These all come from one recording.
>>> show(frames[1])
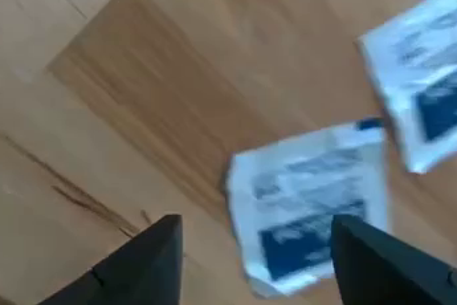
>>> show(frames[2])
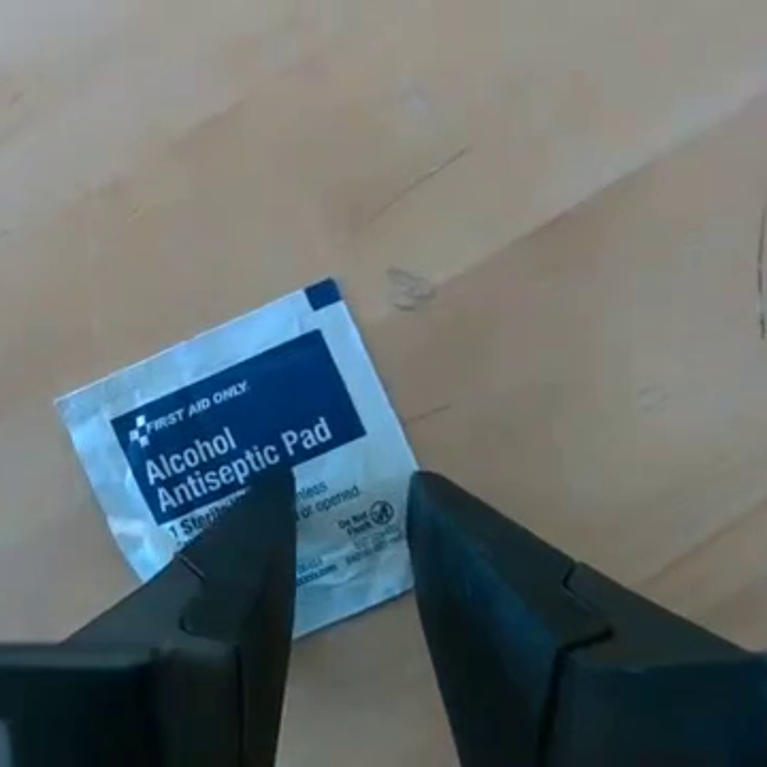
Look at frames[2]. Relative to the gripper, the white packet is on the left.
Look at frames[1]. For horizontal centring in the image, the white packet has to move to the left.
